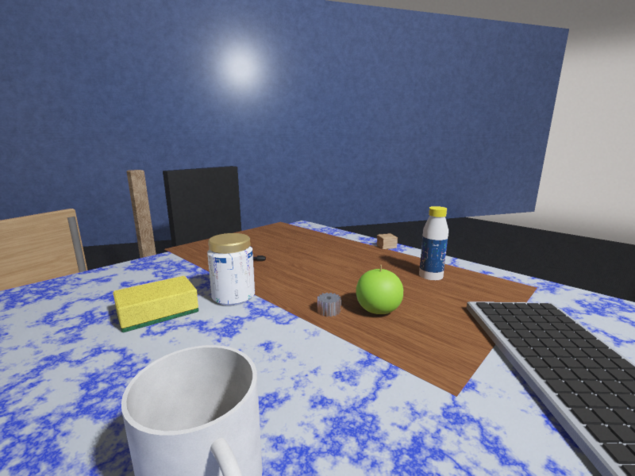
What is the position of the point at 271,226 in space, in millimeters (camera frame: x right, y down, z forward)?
(-137, -34, 1007)

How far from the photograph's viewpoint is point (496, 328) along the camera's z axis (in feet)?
1.492

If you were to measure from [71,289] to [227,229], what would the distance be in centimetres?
198.6

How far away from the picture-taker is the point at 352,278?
643 mm

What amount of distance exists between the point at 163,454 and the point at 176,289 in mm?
333

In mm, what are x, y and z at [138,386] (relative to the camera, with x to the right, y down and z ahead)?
(-131, 109, 250)

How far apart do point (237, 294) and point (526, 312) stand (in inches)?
16.80

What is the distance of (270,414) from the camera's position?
332 mm

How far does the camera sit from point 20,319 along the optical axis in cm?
50.1

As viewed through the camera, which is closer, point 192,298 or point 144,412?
point 144,412

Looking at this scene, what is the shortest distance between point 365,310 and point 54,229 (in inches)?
53.69

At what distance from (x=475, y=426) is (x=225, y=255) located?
37.8cm

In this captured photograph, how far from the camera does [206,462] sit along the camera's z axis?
214 mm

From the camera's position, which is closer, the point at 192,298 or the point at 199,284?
the point at 192,298

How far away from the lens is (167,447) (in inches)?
8.05

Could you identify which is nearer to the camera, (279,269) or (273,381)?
(273,381)

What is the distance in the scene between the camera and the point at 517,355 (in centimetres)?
39.9

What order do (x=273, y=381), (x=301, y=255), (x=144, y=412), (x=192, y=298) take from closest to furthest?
(x=144, y=412) → (x=273, y=381) → (x=192, y=298) → (x=301, y=255)

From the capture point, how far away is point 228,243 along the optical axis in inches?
20.19

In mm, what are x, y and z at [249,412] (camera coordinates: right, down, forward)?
(-47, 120, 235)

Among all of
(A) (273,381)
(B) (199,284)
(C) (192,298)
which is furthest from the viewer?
(B) (199,284)

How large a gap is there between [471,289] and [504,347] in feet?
0.633

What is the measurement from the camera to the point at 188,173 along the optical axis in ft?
7.411
